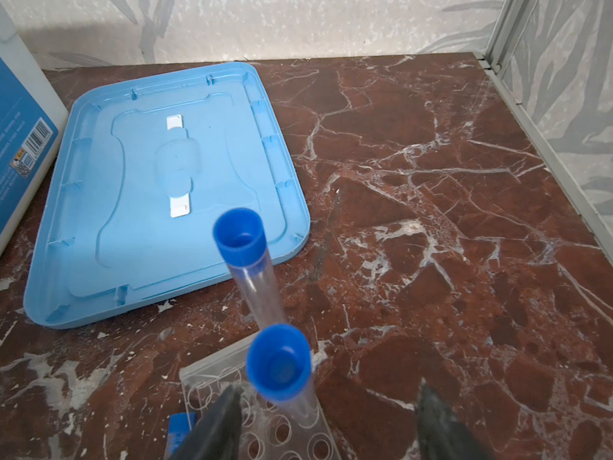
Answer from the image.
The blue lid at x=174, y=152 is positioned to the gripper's left.
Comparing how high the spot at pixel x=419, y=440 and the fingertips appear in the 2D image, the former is lower.
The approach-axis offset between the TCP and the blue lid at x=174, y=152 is 29 centimetres.
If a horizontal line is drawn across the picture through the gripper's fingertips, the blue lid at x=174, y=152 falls above it.
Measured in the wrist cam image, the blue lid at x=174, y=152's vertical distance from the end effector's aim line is 1 centimetre up.
